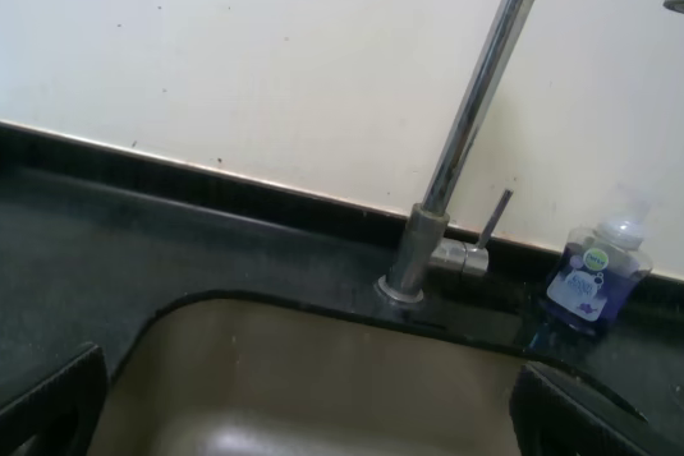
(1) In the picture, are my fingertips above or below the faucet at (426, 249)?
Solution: below
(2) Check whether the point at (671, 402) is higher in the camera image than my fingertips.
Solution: no
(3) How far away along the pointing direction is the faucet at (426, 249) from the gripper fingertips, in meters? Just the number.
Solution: 0.268
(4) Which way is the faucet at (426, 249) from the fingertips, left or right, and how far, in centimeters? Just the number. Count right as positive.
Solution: +9.5
